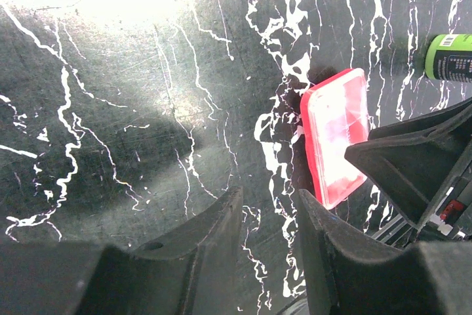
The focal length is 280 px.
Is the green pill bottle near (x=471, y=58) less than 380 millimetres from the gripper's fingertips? Yes.
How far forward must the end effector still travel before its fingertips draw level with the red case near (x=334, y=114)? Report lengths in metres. The forward offset of the red case near (x=334, y=114) from the gripper's fingertips along the approach axis is 0.096 metres.
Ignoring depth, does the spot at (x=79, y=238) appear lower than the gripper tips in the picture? Yes.
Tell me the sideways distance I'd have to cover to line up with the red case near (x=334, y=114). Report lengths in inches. In the left-right direction, the red case near (x=334, y=114) is displaced from the claw by 2.1 inches right.
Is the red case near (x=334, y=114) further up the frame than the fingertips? Yes.
